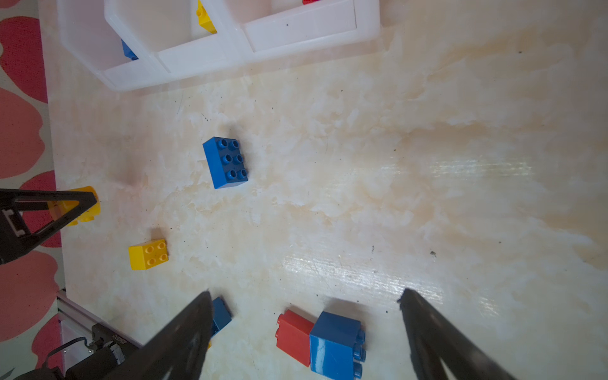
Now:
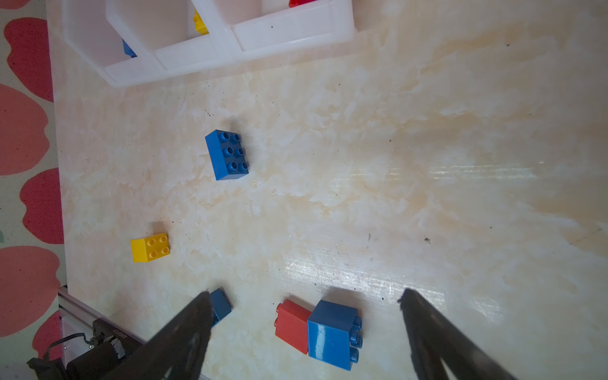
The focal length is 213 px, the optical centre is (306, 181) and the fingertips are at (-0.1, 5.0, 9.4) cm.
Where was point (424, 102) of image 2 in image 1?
[430, 110]
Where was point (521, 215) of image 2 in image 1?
[532, 230]
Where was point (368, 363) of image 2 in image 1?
[371, 376]
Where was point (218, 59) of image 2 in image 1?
[226, 60]
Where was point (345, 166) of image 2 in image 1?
[347, 176]
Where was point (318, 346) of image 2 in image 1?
[319, 361]
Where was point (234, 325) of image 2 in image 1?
[234, 334]
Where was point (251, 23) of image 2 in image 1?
[264, 21]
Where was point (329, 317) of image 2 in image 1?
[331, 329]
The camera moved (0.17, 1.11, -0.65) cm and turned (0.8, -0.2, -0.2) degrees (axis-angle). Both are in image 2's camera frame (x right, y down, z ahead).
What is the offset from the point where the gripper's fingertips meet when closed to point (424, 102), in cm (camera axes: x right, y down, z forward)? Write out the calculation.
Match in image 1: (430, 110)
Lens distortion: small
Without the rotation = (430, 110) rotated by (-0.8, 0.2, 0.2) degrees = (431, 114)
Parallax in y = 114 - 102 = 12 px
Pixels from centre = 114 - 181 = -67 px
Depth = (focal length * move down - pixels from centre * move ahead) / parallax = (213 * 1.11 - (-67) * (-0.65)) / 12 = (236.43 - 43.55) / 12 = 192.88 / 12 = 16.1 cm
Right of the camera ≈ 9.0 cm
Down from the camera ≈ -5.6 cm
Offset = (right, down, depth) - fingertips = (9.0, -5.6, 16.1) - (-0.1, 5.0, 9.4) = (9.1, -10.6, 6.7) cm
Between the fingers? no
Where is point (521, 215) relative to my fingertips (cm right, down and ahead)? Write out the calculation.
Match in image 1: (532, 230)
Lens distortion: small
Without the rotation = (532, 230) rotated by (-0.8, 0.2, 0.2) degrees = (534, 234)
Parallax in y = 234 - 215 = 19 px
Pixels from centre = 234 - 181 = 53 px
Depth = (focal length * move down - pixels from centre * move ahead) / parallax = (213 * 1.11 - 53 * (-0.65)) / 19 = (236.43 - (-34.45)) / 19 = 270.88 / 19 = 14.3 cm
Right of the camera ≈ 14.5 cm
Down from the camera ≈ 2.1 cm
Offset = (right, down, depth) - fingertips = (14.5, 2.1, 14.3) - (-0.1, 5.0, 9.4) = (14.6, -2.9, 4.9) cm
Between the fingers? no
